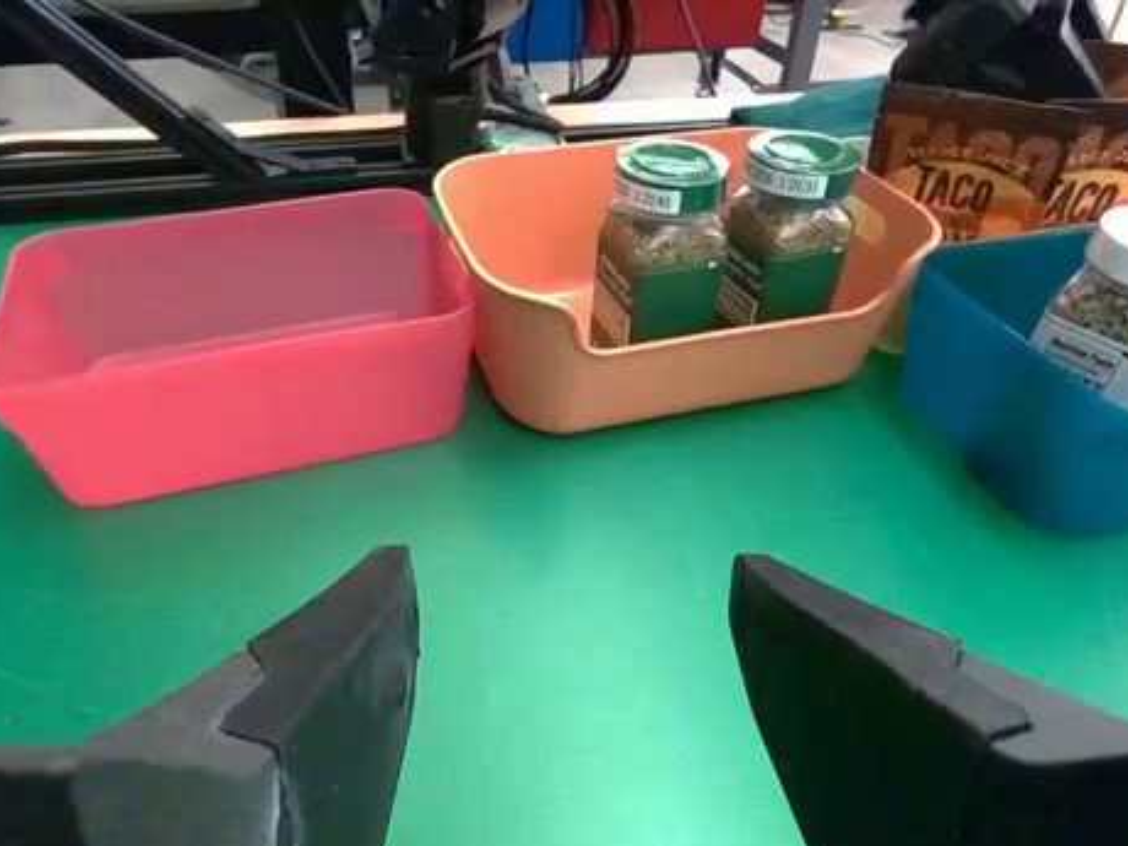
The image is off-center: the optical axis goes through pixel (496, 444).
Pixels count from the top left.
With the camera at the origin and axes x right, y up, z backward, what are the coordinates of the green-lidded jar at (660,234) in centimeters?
(6.1, 8.3, -30.8)

